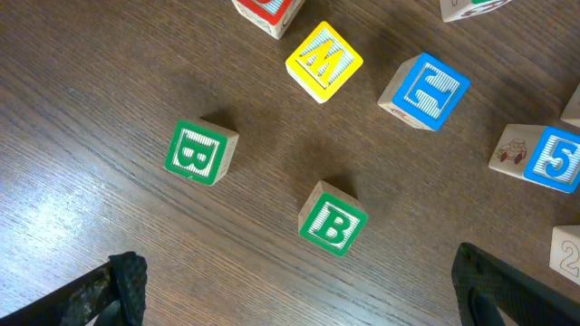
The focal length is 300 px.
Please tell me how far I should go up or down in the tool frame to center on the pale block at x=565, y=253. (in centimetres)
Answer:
down: 6.1cm
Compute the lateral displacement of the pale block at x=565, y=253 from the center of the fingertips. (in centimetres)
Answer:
right: 17.6cm
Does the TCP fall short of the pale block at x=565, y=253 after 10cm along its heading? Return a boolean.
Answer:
false
